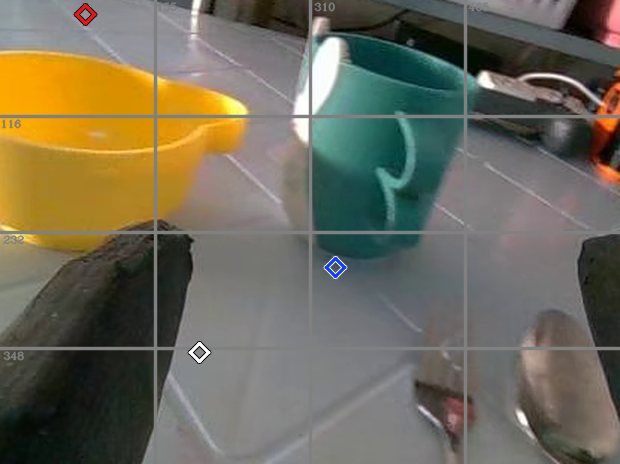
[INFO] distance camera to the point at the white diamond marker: 8.6 inches
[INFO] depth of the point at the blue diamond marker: 11.4 inches
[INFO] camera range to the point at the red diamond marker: 23.4 inches
